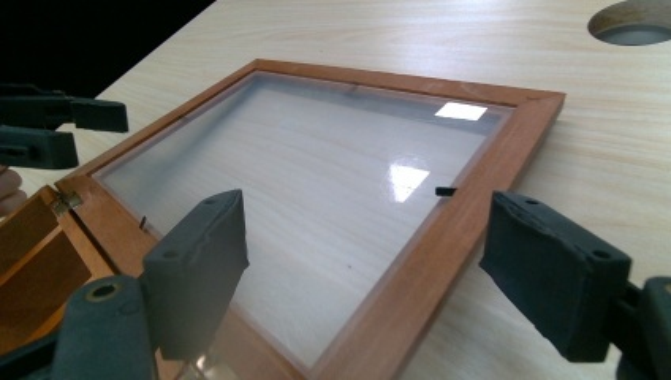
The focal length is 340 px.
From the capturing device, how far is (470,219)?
0.12m

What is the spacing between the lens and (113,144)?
1.181 ft

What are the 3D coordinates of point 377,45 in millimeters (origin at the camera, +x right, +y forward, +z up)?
(37, 291, 124)

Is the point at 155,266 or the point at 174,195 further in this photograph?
the point at 174,195

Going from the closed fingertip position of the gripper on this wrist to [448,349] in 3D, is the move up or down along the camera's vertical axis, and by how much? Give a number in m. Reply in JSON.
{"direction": "down", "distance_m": 0.053}

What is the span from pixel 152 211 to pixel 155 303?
0.21 m

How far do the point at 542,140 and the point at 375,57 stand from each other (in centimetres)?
16.1

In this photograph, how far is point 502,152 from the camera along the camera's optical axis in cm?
15.2

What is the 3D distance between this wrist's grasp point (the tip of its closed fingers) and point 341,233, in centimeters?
7.4

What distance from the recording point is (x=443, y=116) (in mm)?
210

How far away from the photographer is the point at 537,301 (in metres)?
0.08

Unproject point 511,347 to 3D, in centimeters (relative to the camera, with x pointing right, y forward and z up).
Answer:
(6.6, 12.6, -5.8)

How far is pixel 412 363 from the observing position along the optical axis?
0.13 metres

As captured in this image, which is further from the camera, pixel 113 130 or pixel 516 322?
pixel 113 130

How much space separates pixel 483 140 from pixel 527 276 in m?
0.12

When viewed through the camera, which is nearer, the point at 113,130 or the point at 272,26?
the point at 113,130

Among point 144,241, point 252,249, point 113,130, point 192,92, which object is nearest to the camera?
point 144,241

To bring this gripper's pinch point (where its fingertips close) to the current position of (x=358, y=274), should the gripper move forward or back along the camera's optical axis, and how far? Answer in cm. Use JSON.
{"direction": "forward", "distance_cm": 5.4}

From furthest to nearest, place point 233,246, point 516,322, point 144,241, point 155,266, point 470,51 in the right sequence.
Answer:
point 470,51, point 144,241, point 516,322, point 233,246, point 155,266

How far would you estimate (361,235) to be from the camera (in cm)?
18.0

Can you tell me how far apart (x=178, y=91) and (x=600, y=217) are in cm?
39.5

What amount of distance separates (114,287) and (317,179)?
0.16 metres

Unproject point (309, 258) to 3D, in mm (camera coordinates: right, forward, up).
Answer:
(-13, 182, -36)

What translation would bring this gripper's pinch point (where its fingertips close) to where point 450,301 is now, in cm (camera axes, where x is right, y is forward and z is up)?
(4.0, 3.1, -3.8)

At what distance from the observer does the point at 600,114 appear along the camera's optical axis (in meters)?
0.17

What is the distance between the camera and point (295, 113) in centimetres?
27.2

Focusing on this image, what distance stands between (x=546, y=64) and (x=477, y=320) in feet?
0.54
